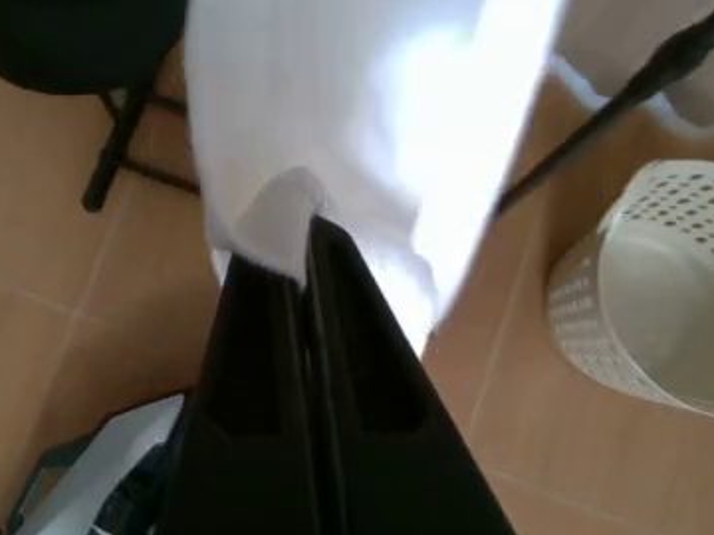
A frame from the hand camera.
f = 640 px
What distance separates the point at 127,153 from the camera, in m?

1.320m

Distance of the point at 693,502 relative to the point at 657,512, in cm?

6.7cm

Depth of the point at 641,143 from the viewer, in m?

1.413m

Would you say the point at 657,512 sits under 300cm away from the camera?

Yes

